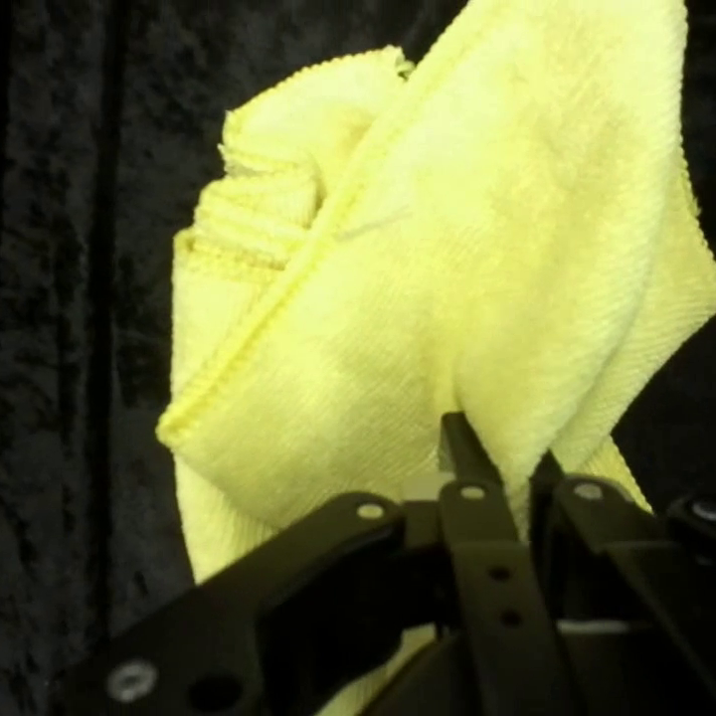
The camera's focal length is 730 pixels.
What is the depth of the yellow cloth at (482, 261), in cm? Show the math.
True size: about 11.4 cm
Opposite edges: (174, 322), (695, 220)
Size in the image = sqrt((695 - 174)^2 + (322 - 220)^2) = 531 px
Depth = focal length * true size / size in the image = 730 * 11.4 / 531 = 15.7 cm
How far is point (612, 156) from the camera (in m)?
0.133
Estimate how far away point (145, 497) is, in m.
0.218
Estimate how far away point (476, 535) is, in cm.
11.2
